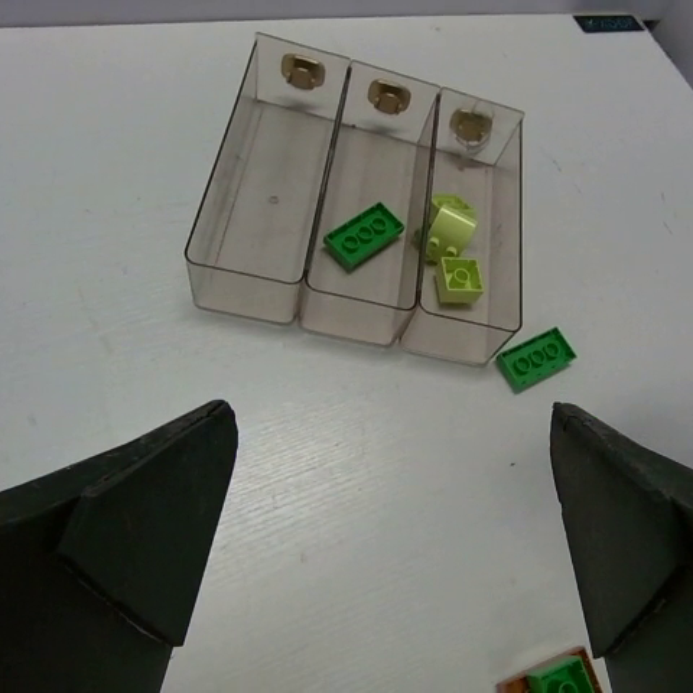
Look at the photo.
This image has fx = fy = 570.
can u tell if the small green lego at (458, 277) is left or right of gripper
right

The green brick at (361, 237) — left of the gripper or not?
yes

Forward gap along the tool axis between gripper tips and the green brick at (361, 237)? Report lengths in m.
0.283

